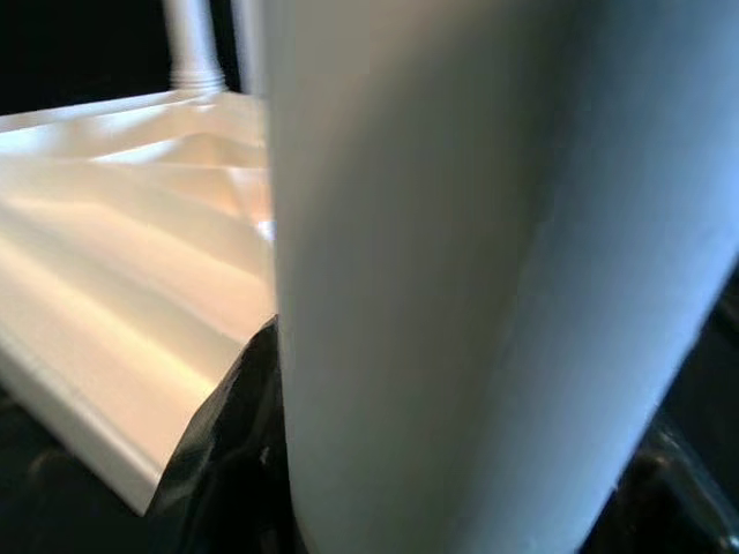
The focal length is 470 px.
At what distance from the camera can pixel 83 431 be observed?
0.465ft

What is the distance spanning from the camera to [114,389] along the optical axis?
145mm

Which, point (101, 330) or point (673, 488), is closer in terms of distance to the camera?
point (673, 488)

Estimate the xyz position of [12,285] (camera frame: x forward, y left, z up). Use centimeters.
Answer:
(19.4, 15.0, -0.6)

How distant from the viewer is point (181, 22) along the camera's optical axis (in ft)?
1.51

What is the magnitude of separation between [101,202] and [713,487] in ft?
1.00

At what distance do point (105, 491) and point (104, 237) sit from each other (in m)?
0.14

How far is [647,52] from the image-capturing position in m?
0.04

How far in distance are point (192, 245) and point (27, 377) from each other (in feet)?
0.30

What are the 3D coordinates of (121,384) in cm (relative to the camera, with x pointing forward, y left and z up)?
(14.6, 7.8, -3.6)

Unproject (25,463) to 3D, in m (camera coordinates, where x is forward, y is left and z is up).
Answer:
(0.155, 0.115, -0.064)

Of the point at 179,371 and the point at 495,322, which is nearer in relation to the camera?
the point at 495,322

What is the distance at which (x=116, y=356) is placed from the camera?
0.16 meters

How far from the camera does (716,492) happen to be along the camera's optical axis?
2.24 inches

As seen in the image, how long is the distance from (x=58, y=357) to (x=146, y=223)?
4.39 inches

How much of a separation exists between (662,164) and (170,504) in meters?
0.07

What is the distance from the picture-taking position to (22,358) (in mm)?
159

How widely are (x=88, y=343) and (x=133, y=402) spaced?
3.9cm

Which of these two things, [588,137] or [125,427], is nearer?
[588,137]

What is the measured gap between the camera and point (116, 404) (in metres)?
0.14

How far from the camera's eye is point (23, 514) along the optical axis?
14.1cm
